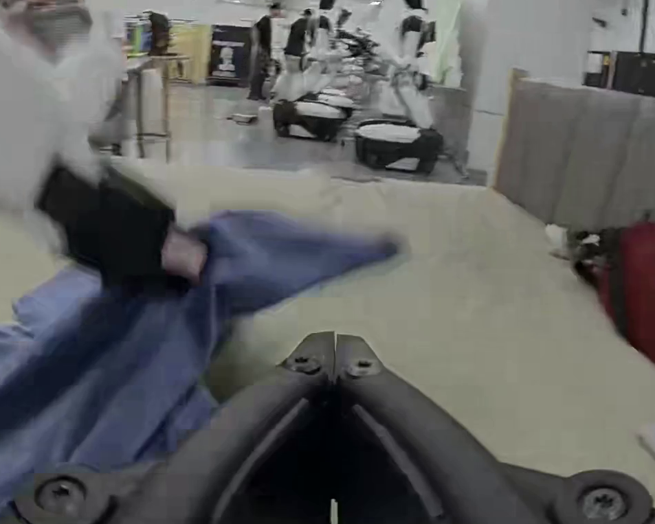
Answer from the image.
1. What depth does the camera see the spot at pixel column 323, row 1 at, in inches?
125.6 inches
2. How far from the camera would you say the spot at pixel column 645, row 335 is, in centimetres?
44.1 centimetres
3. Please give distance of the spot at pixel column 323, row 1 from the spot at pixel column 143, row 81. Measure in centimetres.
241.8 centimetres
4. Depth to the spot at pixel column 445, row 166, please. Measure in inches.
127.4 inches
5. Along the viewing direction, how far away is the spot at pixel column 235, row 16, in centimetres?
637.9 centimetres
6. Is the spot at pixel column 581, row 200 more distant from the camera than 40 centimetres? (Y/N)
Y
